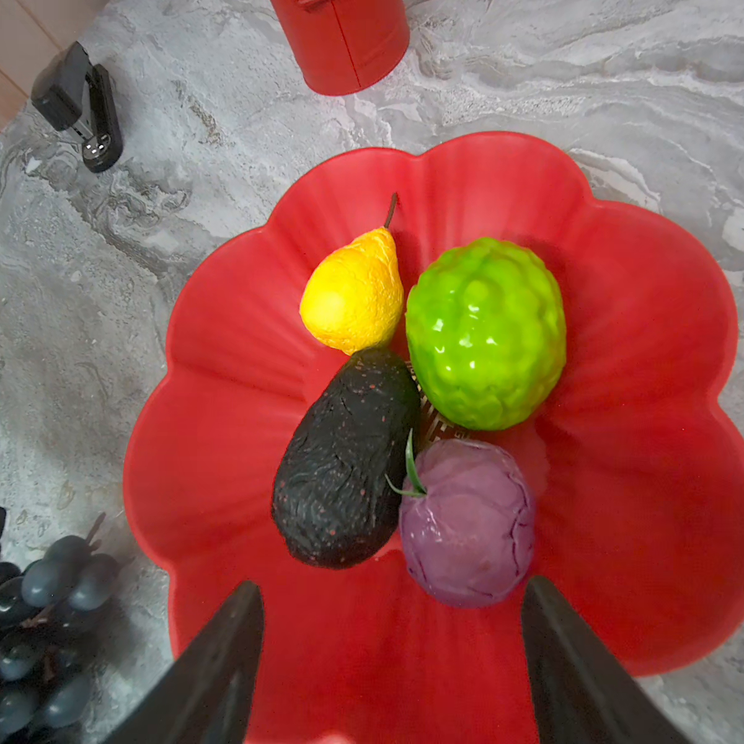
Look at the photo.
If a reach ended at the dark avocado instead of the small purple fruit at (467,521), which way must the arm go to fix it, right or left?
right

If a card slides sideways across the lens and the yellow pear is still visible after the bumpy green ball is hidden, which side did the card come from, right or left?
right

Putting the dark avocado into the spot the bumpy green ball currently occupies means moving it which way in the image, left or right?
right

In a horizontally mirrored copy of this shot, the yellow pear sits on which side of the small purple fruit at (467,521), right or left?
right

